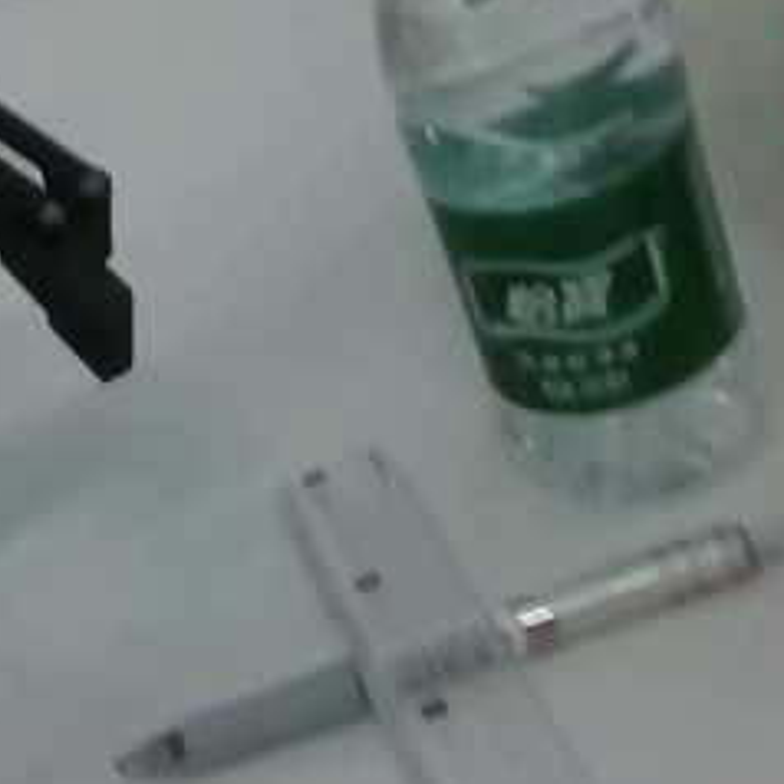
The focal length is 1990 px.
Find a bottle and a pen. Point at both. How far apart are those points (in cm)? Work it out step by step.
Bottle: at (528, 44), depth ≈ 38.6 cm
Pen: at (324, 700), depth ≈ 41.4 cm
Offset in the image plane ≈ 13.8 cm
Depth offset = 41.4 − 38.6 = 2.8 cm
Total distance = √(offset in the image plane² + depth offset²) = √(13.8² + 2.8²) = 14.1 cm
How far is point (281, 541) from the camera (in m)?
0.476
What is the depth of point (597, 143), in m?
0.394
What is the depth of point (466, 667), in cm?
41.2
